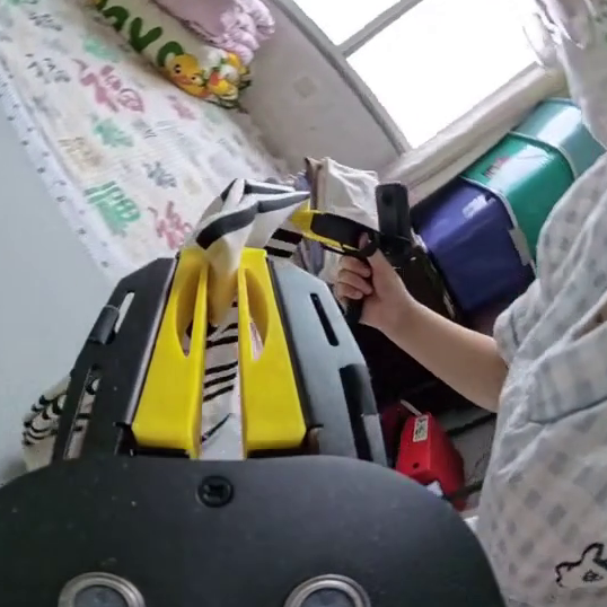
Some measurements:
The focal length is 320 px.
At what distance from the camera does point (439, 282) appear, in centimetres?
116.8 centimetres
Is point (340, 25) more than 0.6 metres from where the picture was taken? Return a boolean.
True
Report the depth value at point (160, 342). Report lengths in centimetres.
7.9 centimetres
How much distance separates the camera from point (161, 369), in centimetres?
7.3 centimetres
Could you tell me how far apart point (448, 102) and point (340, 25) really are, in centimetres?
74.2 centimetres
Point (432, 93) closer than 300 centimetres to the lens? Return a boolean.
True
